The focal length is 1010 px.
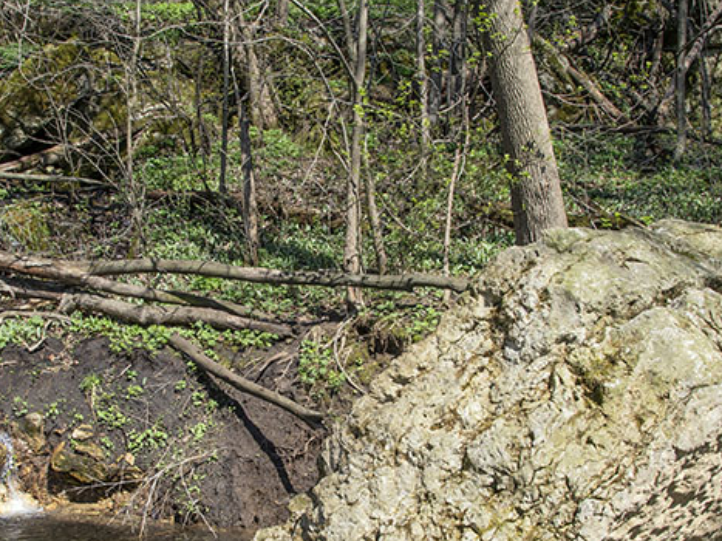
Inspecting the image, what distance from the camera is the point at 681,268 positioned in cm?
433

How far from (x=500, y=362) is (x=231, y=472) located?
5460mm

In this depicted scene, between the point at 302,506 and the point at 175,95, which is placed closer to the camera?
the point at 302,506

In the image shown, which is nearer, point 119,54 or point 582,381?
point 582,381

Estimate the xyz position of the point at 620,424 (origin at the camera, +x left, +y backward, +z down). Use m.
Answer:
(-0.92, -3.63, 0.55)

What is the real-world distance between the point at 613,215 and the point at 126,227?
5885mm

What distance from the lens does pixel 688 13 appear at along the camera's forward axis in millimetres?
16019

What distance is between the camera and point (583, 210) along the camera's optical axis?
1218 centimetres

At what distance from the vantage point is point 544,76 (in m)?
16.8

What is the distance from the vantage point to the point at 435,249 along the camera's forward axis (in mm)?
11317

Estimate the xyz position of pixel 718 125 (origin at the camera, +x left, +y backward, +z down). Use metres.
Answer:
(-5.67, -16.77, -2.28)

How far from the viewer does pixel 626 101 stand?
1730 centimetres

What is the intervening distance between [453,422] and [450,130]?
8.12 m

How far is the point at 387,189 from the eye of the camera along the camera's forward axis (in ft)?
36.6

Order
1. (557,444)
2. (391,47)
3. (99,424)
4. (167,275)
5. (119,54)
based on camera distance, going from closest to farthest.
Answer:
(557,444) < (99,424) < (167,275) < (119,54) < (391,47)

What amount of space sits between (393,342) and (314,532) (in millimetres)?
6089

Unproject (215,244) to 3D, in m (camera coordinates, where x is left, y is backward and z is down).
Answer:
(1.80, -12.44, -0.31)

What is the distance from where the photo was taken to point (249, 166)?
1183 centimetres

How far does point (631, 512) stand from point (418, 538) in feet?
2.48

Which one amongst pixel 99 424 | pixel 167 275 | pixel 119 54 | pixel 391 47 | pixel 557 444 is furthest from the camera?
pixel 391 47

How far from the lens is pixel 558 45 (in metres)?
17.2

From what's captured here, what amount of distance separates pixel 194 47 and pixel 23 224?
411 cm
